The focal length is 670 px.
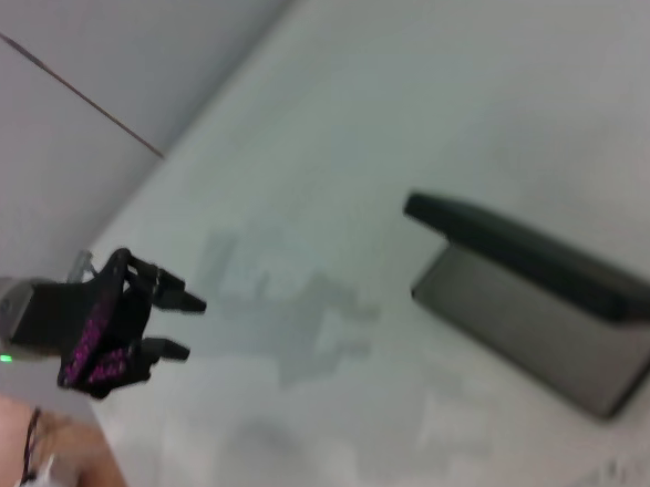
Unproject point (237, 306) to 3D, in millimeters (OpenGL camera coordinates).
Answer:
(-76, -54, -583)

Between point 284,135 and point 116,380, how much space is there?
347 mm

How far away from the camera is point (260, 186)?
2.128 feet

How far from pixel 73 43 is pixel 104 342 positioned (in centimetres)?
42.4

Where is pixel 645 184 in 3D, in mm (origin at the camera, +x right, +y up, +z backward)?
(197, 36, -412)

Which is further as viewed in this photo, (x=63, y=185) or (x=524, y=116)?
(x=63, y=185)

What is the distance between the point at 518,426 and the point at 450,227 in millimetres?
121

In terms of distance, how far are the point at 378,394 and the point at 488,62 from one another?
283 millimetres

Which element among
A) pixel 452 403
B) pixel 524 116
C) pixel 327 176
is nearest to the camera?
pixel 452 403

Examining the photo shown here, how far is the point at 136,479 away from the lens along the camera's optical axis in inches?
21.86

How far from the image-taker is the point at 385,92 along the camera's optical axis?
60.5 centimetres

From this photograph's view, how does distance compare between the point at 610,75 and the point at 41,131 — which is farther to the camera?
the point at 41,131

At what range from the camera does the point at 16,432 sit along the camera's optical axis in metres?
2.014

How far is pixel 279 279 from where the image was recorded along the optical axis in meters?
0.567

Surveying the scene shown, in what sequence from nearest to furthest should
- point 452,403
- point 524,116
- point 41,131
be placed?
point 452,403 → point 524,116 → point 41,131

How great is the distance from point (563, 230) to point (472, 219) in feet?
0.268

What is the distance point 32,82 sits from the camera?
2.297 ft

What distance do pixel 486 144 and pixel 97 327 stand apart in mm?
303

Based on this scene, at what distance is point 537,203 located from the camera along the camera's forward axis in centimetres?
45.1

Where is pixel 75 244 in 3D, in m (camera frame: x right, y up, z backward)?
(-0.296, -0.001, -0.809)

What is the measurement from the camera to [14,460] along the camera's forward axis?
1943mm

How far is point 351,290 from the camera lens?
1.679 feet

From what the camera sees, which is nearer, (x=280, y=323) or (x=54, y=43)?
(x=280, y=323)
